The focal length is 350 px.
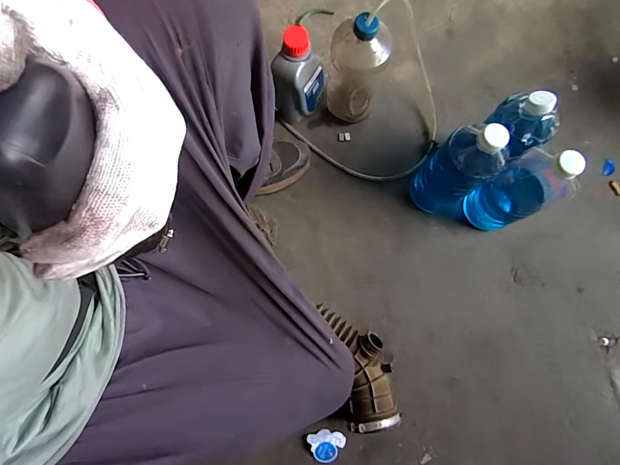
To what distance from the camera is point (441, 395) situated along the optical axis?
69.1 centimetres

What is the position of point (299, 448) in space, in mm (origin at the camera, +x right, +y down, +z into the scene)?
(-19, 404, 655)

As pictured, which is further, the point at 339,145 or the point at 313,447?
the point at 339,145

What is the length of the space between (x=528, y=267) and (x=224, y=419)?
67.7 centimetres

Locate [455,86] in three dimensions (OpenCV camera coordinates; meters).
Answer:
(0.351, -0.352, 0.844)

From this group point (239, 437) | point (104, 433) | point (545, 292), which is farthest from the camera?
point (545, 292)

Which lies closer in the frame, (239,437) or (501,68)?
(239,437)

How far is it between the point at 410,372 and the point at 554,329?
0.31 meters

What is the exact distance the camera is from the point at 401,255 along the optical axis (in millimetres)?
739

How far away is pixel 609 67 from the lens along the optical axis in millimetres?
844

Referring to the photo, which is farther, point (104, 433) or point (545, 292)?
point (545, 292)

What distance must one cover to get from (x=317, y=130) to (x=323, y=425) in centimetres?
61.6

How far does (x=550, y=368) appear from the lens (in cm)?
70.4

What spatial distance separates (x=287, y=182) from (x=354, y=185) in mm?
148

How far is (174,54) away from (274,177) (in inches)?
18.35

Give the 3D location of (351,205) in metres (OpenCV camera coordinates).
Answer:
(0.091, -0.060, 0.767)

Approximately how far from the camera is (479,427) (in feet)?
2.20

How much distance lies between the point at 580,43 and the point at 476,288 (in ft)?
2.14

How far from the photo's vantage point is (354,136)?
79.0 centimetres

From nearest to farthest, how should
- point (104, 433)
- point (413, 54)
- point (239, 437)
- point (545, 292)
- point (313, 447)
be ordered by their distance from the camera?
point (104, 433)
point (239, 437)
point (313, 447)
point (545, 292)
point (413, 54)

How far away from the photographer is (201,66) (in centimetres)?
26.3

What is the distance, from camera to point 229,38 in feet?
0.93

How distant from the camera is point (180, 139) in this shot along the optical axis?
19.9 cm
